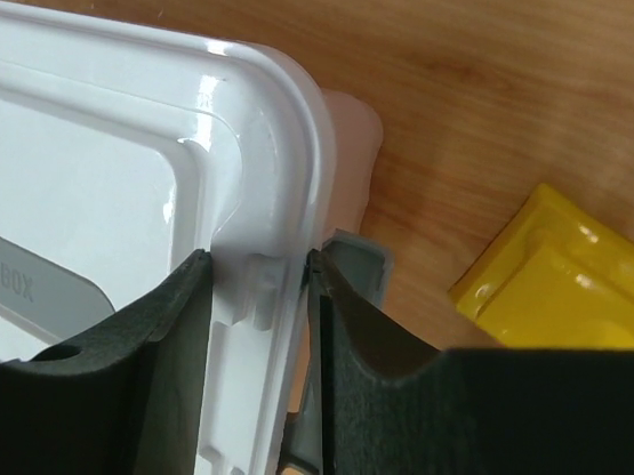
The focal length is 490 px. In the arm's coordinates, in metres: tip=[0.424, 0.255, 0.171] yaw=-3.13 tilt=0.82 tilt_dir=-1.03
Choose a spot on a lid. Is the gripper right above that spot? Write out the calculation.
Lid: at (65, 146)
Going straight down, the gripper lands at: (261, 262)
Error right in the image ≈ -0.070 m
Error up in the image ≈ 0.033 m
Image right, in the arm's axes = (cos(yaw), sin(yaw)) = (cos(-3.13), sin(-3.13)) = (-1.000, -0.012)
Image up, in the arm's axes = (-sin(yaw), cos(yaw)) = (0.012, -1.000)
Move = error right × image right + error up × image up = -0.070 × (-1.000, -0.012) + 0.033 × (0.012, -1.000) = (0.070, -0.032) m
New position = tip + move = (0.424, 0.255) + (0.070, -0.032) = (0.494, 0.223) m
Length of the move = √(0.070² + (-0.032)²) = 0.077 m
Lined up (within 0.02 m)? 0.077 ≥ 0.02, so no
